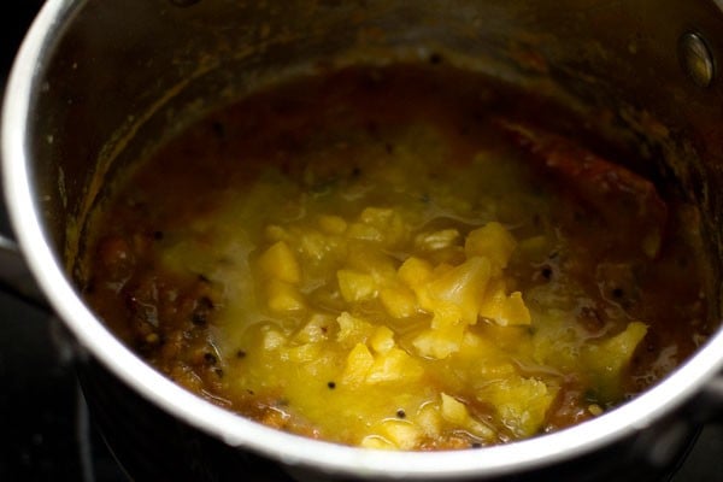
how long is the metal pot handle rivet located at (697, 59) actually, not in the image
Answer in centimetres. Best guess, 1.3 cm.
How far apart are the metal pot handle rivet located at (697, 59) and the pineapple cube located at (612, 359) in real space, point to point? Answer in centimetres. It's about 7.0 cm.
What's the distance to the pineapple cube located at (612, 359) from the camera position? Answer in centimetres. It's about 35.4 cm away.
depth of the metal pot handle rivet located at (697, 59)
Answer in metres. The metal pot handle rivet located at (697, 59) sits about 0.362 m away.
